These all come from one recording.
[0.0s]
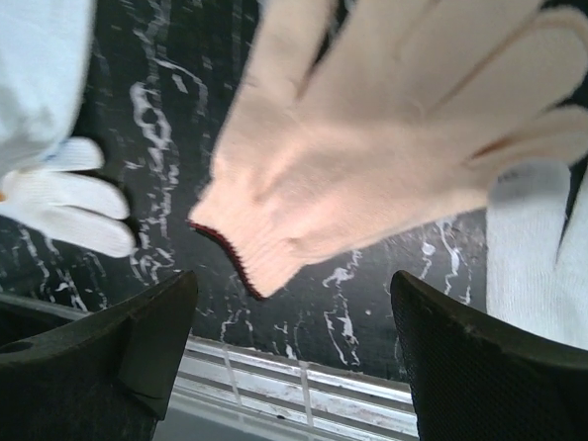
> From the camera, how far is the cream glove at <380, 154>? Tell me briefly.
Roughly 19 cm from the viewpoint.
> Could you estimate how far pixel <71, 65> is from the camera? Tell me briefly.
About 26 cm from the camera.
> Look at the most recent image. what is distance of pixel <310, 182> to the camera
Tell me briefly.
It's 21 cm away.
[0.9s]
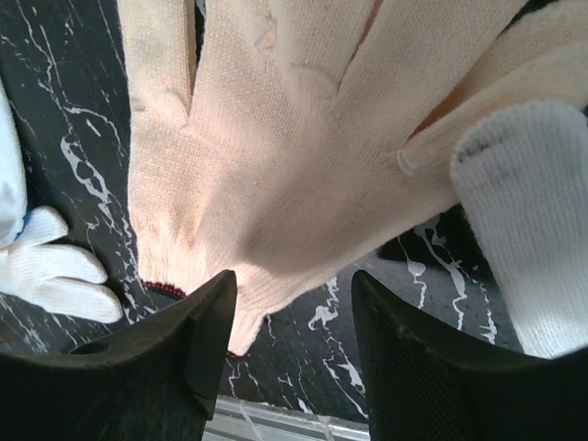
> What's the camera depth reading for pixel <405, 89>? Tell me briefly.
Pixel <405, 89> sits about 11 cm away.
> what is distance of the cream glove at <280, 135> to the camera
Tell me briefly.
Roughly 14 cm.
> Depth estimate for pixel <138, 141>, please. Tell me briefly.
Somewhere near 17 cm.
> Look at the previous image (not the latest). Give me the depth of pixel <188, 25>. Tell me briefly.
Looks like 22 cm.
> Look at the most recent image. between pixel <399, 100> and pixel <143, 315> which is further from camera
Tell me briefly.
Pixel <143, 315>, I'd say.
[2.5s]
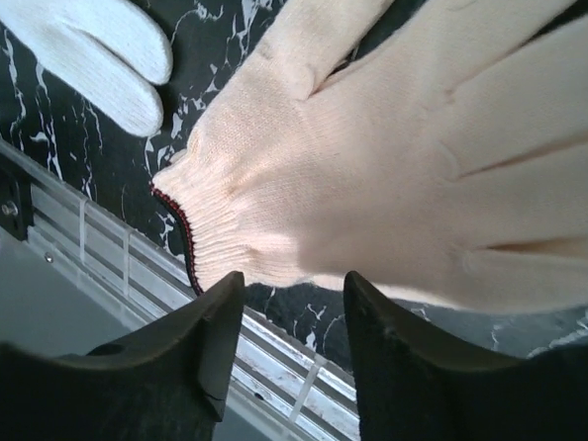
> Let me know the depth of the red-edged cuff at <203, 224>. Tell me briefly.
The depth is 20 cm.
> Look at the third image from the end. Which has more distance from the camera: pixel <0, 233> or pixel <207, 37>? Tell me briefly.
It would be pixel <0, 233>.
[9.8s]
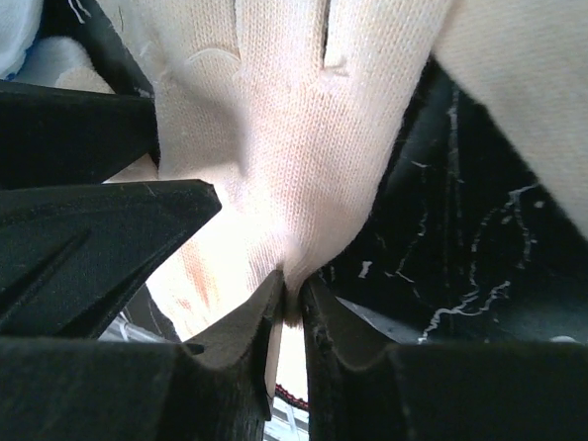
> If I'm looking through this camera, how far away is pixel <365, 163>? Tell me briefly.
Estimated at 11 cm.
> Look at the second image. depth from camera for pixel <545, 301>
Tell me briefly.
About 12 cm from the camera.
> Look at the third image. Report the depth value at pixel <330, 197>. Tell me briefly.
About 16 cm from the camera.
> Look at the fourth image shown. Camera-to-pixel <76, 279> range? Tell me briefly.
11 cm or so.
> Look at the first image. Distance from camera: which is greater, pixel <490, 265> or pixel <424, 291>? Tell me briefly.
The farther one is pixel <490, 265>.
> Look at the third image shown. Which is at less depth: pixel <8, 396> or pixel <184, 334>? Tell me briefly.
Pixel <8, 396> sits closer.
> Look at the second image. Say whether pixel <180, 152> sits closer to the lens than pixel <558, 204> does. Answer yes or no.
no
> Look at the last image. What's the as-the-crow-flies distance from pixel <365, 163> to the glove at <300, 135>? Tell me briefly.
My estimate is 2 cm.
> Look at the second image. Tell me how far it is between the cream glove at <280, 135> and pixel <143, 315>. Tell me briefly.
Around 21 cm.
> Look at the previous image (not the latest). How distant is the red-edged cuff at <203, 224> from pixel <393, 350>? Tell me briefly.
roughly 15 cm
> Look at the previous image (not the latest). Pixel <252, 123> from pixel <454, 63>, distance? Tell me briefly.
~8 cm
